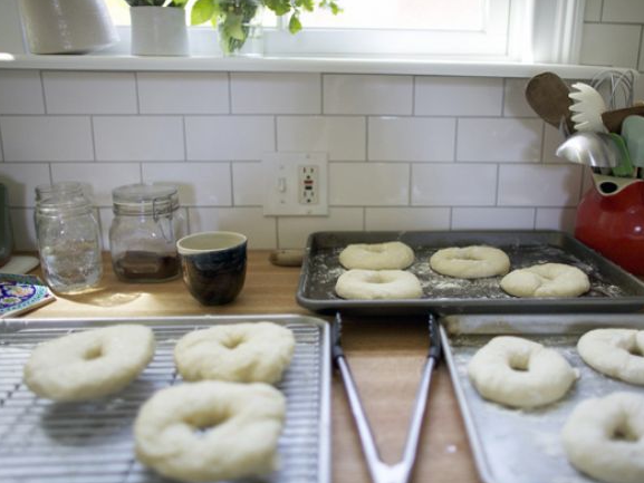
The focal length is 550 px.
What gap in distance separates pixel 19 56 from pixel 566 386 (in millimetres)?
1049

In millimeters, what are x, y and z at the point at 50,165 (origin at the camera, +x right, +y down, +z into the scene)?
(-534, -150, 1077)

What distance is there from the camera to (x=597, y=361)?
26.3 inches

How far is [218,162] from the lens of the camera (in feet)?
3.56

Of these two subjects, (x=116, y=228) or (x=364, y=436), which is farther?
(x=116, y=228)

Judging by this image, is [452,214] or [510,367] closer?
[510,367]

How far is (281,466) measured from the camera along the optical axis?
0.50m

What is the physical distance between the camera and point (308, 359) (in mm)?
688

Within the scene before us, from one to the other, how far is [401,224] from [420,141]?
18cm

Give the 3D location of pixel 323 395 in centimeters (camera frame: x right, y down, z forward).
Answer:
(0, 17, 60)

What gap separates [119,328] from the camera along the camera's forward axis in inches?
27.7

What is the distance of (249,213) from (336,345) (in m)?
0.49

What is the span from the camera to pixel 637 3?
1034mm

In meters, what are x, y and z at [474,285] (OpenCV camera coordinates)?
(0.26, 0.07, 0.91)

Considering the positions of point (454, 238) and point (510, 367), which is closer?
point (510, 367)

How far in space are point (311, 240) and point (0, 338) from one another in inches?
21.4

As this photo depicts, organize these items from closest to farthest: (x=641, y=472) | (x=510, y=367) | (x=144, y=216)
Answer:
1. (x=641, y=472)
2. (x=510, y=367)
3. (x=144, y=216)

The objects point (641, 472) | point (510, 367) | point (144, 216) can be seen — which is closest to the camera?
point (641, 472)

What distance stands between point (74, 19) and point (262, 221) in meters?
0.50

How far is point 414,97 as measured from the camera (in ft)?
3.48

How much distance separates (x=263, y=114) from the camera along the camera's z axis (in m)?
1.06

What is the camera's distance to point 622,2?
1036mm

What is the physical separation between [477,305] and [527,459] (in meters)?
0.28
